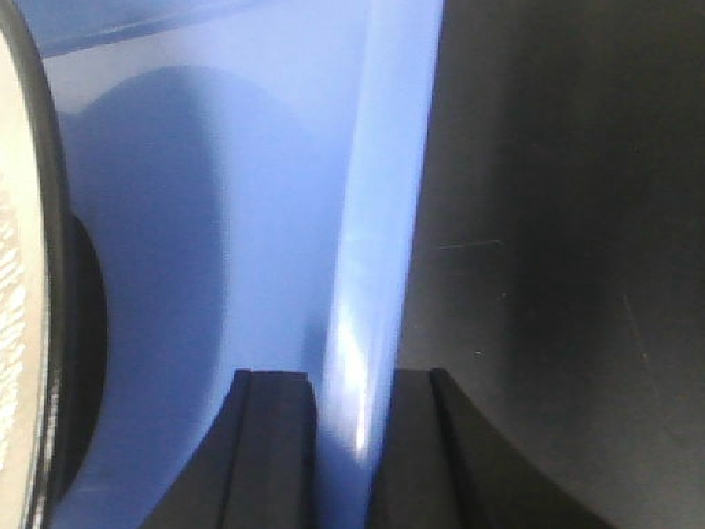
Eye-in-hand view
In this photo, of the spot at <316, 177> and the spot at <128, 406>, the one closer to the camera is the spot at <316, 177>.
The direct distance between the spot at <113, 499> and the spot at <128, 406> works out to 24 mm.
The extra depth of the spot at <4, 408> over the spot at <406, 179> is 74 mm.
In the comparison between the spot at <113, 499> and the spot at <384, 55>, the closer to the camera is the spot at <384, 55>.
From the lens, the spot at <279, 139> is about 167 mm away.
